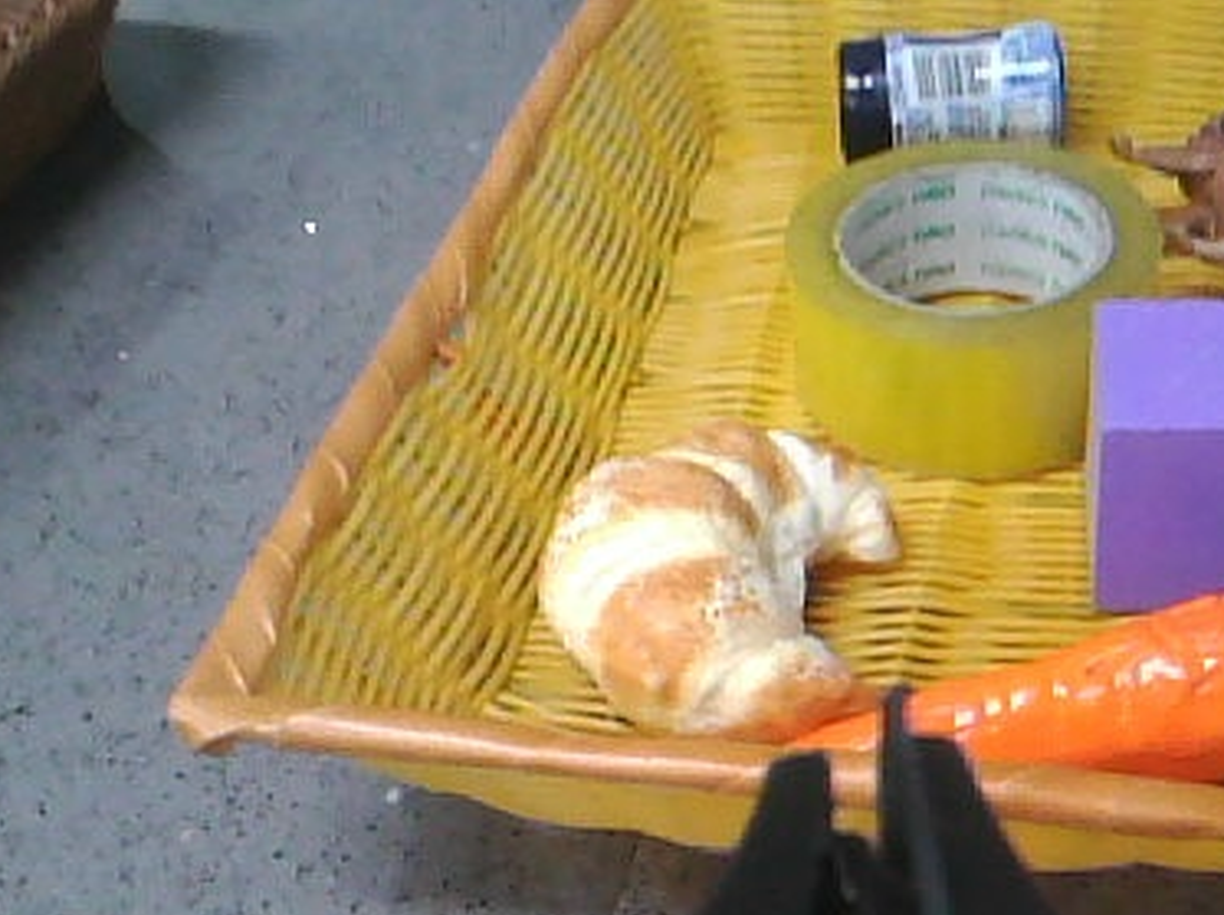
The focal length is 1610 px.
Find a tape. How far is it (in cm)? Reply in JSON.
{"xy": [949, 264], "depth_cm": 51.9}
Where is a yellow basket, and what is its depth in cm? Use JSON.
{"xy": [598, 306], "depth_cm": 50.1}
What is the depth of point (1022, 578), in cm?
42.9
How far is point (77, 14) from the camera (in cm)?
56.7
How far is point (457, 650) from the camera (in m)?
0.387
